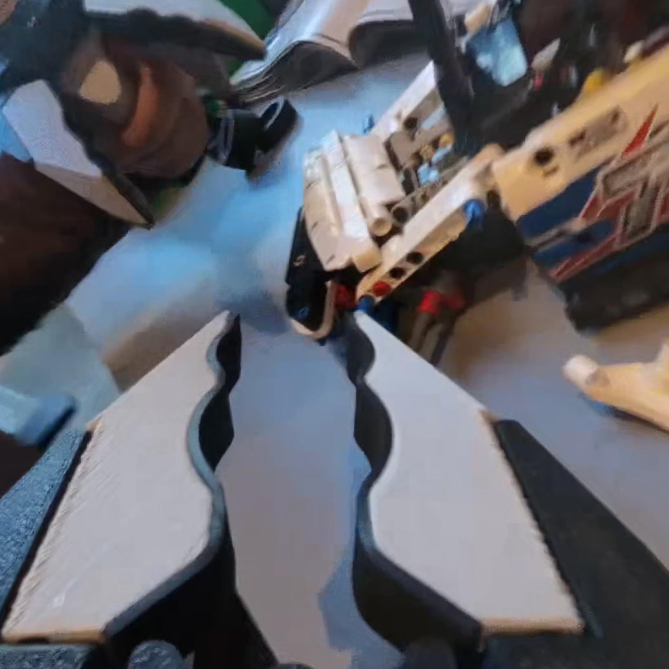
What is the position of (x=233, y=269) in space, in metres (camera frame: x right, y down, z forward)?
(-0.071, -0.042, 0.359)

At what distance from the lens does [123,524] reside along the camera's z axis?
0.071 metres

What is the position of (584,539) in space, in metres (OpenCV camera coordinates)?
(0.035, 0.030, 0.075)

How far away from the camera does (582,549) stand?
7.4cm

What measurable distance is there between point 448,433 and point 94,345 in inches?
18.75

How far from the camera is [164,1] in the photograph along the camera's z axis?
21.2cm

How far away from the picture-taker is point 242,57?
0.206 meters

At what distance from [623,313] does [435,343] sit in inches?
2.51

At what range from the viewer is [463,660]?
6.3 centimetres

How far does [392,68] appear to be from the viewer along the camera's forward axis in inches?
13.71

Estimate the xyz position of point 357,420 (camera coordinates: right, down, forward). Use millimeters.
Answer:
(4, 19, 112)

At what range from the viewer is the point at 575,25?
0.435 feet

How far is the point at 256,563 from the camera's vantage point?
0.200m

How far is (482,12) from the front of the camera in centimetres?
20.0
